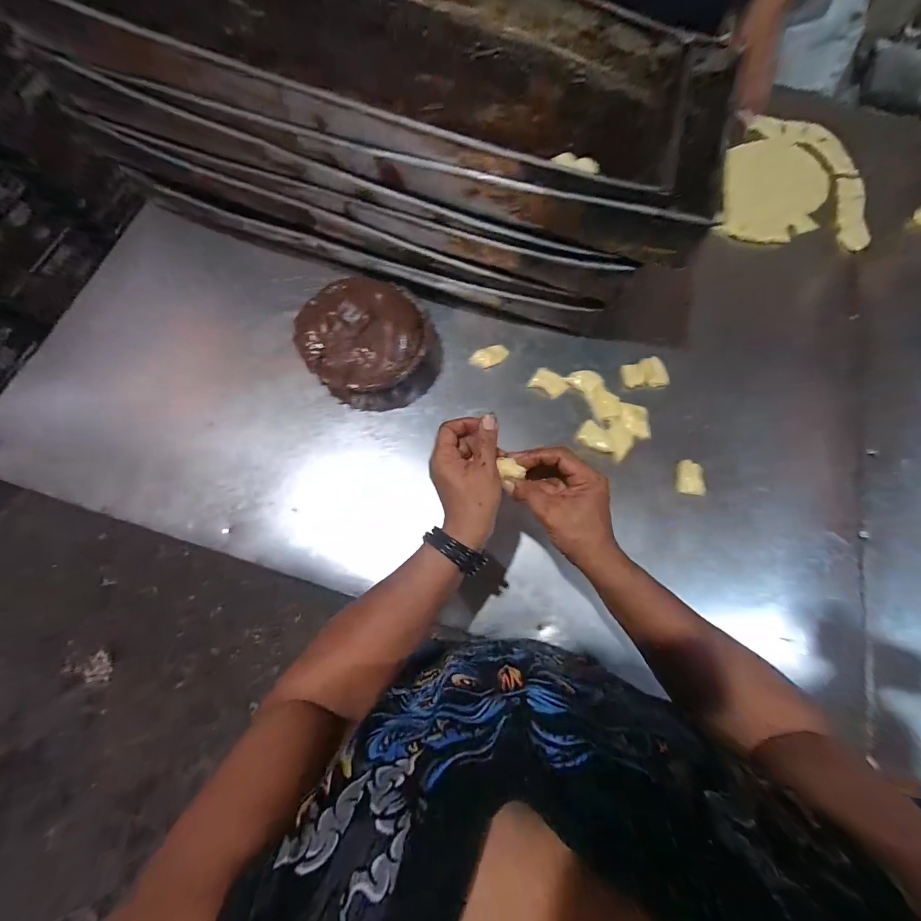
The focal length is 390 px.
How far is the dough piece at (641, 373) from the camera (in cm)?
59.4
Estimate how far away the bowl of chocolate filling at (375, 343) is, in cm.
56.5
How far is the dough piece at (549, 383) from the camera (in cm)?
59.0
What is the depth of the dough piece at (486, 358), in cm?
60.0
